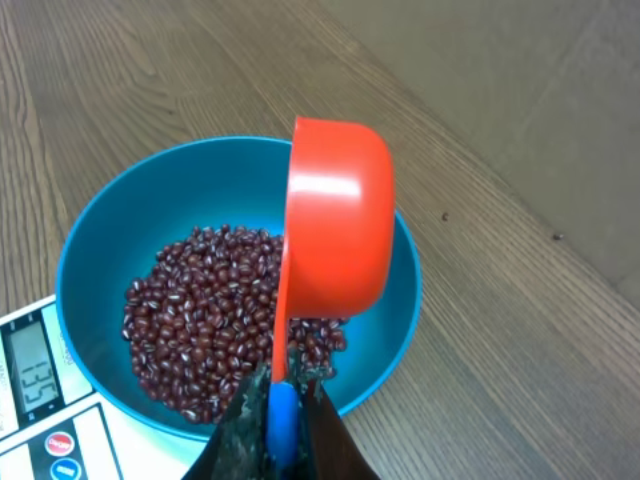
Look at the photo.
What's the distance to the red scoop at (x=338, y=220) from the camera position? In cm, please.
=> ~10.4 centimeters
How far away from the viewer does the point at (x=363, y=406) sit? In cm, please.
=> ~27.1 centimeters
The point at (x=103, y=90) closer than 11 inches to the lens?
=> No
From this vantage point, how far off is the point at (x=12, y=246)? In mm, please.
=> ~300 millimeters
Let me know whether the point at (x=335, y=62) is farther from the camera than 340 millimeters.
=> Yes
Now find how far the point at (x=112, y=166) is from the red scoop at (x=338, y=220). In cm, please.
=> ~32.0 centimeters
